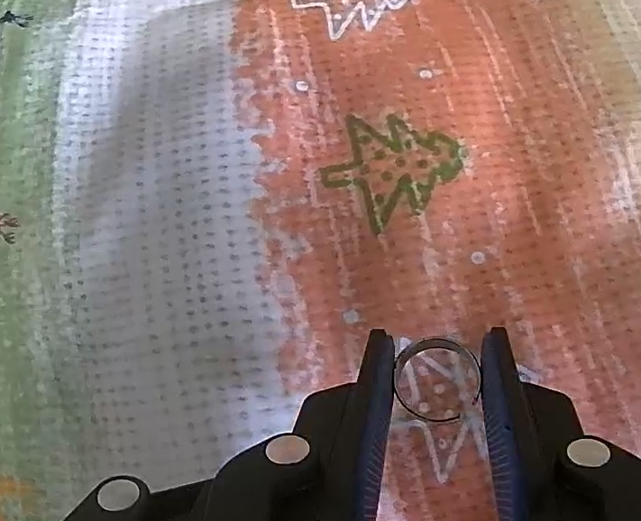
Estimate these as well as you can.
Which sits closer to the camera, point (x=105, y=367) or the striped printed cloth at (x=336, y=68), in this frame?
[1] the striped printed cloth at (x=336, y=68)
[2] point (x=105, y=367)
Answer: 2
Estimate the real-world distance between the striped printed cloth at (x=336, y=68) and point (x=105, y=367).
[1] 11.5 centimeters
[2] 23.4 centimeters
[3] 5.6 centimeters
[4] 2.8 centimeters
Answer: 1
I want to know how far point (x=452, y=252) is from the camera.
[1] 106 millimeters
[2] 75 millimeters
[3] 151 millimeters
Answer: 3
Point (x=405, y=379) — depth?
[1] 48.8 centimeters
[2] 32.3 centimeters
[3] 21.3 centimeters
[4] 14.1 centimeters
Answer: 4
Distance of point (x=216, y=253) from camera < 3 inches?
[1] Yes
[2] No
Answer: 2
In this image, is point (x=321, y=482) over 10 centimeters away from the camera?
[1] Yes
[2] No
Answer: 2
